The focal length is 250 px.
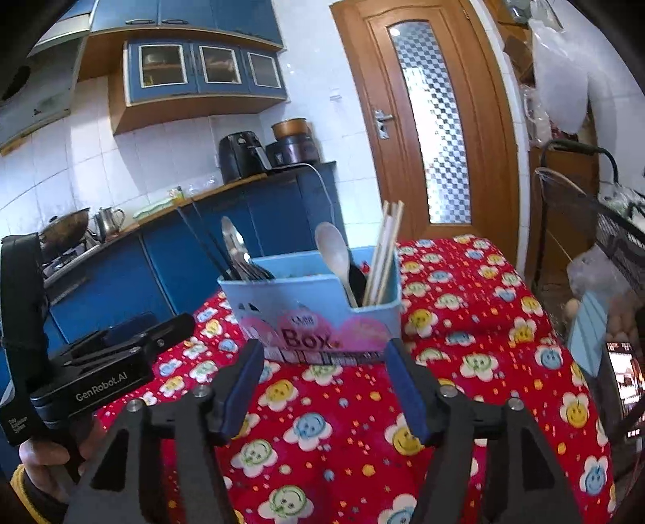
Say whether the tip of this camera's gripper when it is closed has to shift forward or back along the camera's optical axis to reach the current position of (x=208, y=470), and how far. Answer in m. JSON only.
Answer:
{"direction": "back", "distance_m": 0.087}

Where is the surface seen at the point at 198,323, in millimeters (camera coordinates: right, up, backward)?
(-224, -77, -399)

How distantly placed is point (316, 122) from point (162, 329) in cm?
164.3

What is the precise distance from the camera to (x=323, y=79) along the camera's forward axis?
1.188m

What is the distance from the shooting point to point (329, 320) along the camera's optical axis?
0.231 metres

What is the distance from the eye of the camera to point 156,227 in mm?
639

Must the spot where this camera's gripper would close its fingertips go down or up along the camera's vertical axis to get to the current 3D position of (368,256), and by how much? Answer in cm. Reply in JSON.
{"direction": "up", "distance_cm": 6.2}

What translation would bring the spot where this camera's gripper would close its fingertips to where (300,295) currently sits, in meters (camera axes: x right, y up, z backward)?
(-0.022, 0.023, -0.097)

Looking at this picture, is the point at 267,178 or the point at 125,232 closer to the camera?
the point at 125,232

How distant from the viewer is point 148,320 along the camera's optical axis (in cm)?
19.6

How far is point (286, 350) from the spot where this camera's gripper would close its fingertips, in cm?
15.3

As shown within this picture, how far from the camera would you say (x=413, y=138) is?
1156mm

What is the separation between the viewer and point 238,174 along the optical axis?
112.1 cm

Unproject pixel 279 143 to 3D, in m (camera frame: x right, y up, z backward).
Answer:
(-0.266, 0.819, -1.308)

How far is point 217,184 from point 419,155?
108.6 centimetres

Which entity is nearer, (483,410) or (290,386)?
(483,410)

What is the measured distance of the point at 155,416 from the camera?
0.061m

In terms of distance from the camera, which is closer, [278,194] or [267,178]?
[267,178]

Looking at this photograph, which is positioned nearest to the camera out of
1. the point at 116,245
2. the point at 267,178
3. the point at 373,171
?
the point at 116,245

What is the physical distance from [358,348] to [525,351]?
0.608 feet

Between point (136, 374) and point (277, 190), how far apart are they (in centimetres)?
112.3

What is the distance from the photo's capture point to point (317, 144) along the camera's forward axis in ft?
4.807

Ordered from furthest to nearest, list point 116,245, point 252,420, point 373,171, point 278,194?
point 373,171 → point 278,194 → point 116,245 → point 252,420

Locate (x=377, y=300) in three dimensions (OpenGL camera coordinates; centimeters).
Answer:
(5.5, -2.0, -24.8)

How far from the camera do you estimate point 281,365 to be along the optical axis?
274mm

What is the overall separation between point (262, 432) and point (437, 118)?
1.486 m

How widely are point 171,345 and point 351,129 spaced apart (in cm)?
154.3
